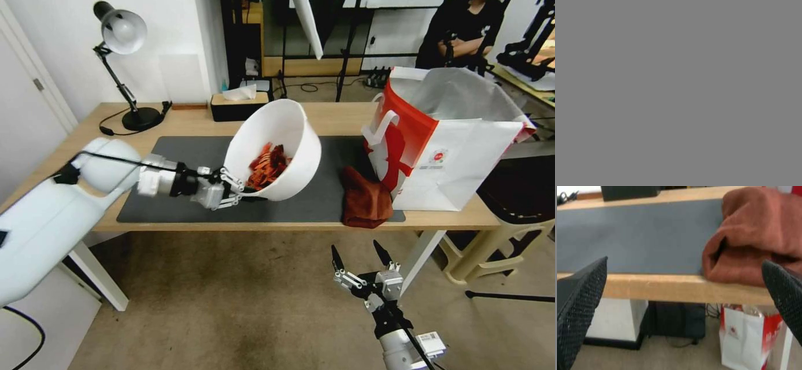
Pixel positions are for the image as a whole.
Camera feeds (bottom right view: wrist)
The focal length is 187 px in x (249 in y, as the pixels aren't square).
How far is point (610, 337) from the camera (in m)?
1.192
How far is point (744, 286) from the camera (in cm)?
19.4
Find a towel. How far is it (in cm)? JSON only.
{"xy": [766, 232], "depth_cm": 18.6}
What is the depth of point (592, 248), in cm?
30.7
